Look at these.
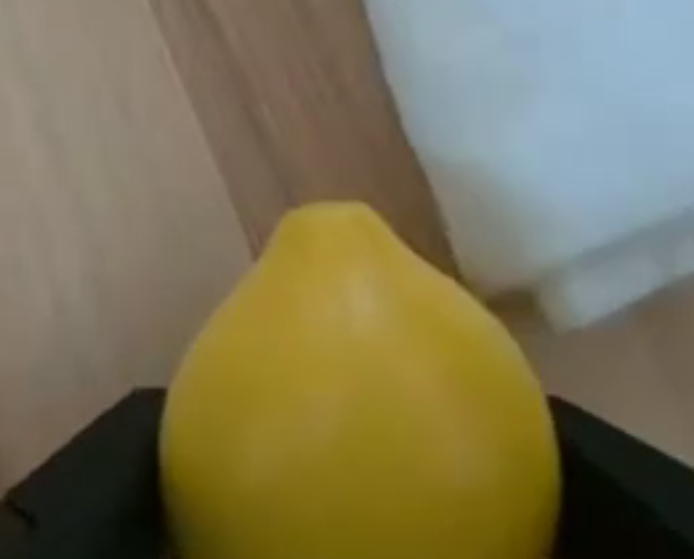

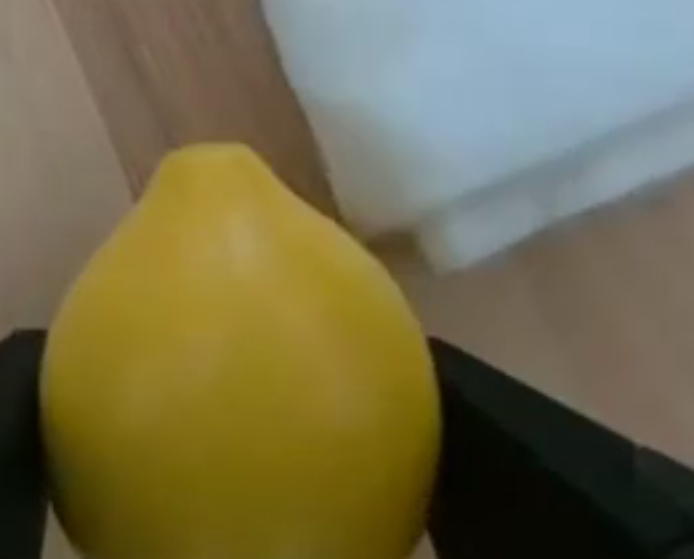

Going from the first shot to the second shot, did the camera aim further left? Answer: no
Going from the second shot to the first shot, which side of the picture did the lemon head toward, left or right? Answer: right
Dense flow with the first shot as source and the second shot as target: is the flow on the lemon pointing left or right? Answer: left
